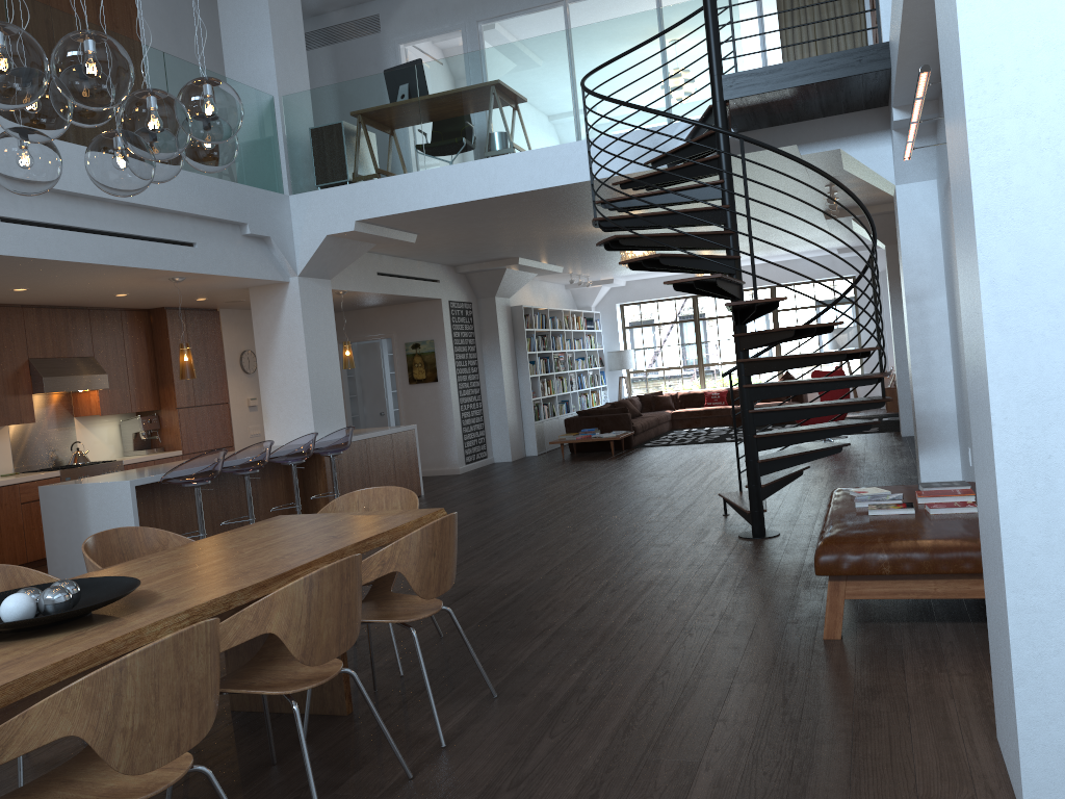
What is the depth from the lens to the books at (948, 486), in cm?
529.7
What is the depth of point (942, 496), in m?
4.982
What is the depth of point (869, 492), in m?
5.385
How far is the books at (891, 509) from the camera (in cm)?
481.5
